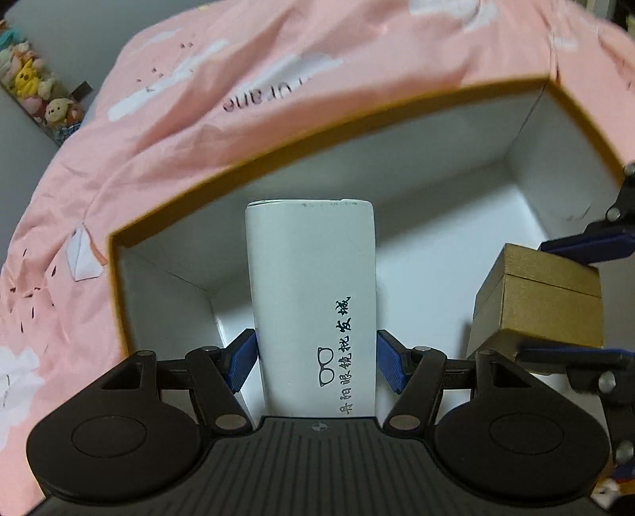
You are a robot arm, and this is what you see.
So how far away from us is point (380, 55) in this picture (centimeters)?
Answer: 26.3 cm.
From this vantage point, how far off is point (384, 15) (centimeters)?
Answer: 31.0 cm.
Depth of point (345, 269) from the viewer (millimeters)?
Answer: 123 mm.
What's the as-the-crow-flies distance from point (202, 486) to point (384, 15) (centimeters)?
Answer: 50.1 cm.
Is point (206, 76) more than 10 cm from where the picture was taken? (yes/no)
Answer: Yes.
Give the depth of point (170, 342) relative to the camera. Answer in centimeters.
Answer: 14.4 cm.
